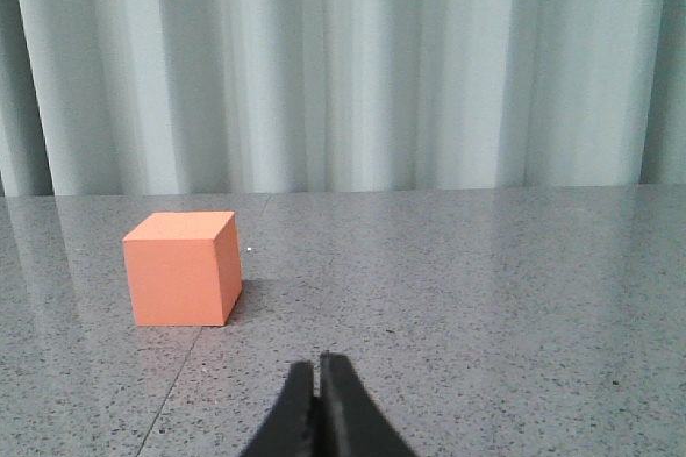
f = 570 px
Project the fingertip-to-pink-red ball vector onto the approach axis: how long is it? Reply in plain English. I can't answer that: there isn't a pink-red ball in the photo.
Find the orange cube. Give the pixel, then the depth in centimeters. (180,268), 37.0 cm
